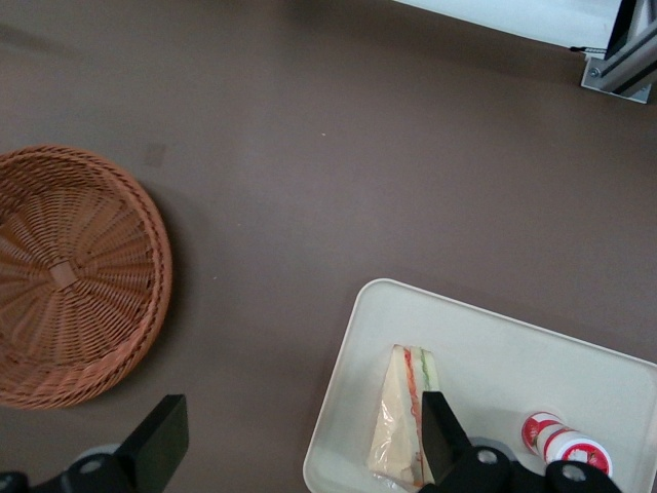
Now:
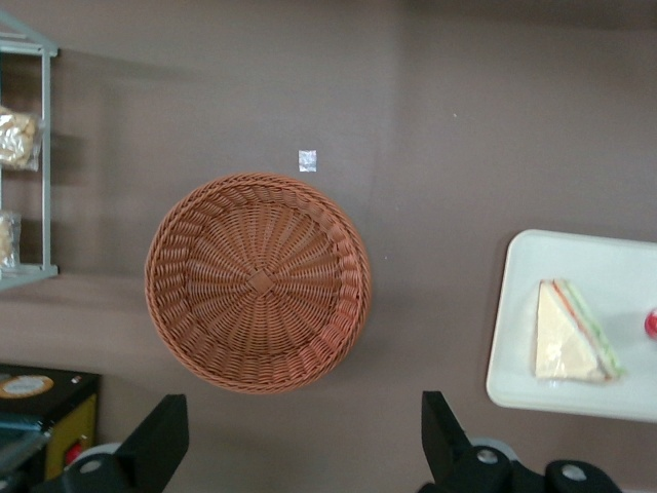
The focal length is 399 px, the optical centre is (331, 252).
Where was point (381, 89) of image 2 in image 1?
[249, 94]
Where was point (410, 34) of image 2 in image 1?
[291, 44]
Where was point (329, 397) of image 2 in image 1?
[112, 435]
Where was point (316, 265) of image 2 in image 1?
[131, 269]
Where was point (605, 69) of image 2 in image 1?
[501, 115]
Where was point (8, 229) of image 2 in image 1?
out of view
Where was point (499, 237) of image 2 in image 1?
[352, 281]
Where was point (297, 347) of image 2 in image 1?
[87, 361]
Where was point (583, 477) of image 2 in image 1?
on the gripper
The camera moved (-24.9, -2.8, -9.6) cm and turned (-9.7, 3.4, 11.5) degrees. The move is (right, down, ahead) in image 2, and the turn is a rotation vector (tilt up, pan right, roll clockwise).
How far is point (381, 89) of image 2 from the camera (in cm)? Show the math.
In image 1: (249, 94)
Lens distortion: small
Without the rotation = (249, 94) rotated by (9.7, -3.4, -11.5) degrees = (176, 31)
Disparity in x = 176 - 381 = -205 px
Pixels from centre = 176 - 331 = -155 px
Depth = (focal length * move right - pixels from centre * move ahead) / disparity = (399 * (-24.9) - (-155) * (-9.6)) / (-205) = (-9935.1 - 1488) / (-205) = -11423.1 / (-205) = 55.7 cm
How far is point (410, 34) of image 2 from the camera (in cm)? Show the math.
In image 1: (291, 44)
Lens distortion: small
Without the rotation = (291, 44) rotated by (9.7, -3.4, -11.5) degrees = (208, -37)
Disparity in x = 208 - 410 = -202 px
Pixels from centre = 208 - 331 = -123 px
Depth = (focal length * move right - pixels from centre * move ahead) / disparity = (399 * (-24.9) - (-123) * (-9.6)) / (-202) = (-9935.1 - 1180.8) / (-202) = -11115.9 / (-202) = 55.0 cm
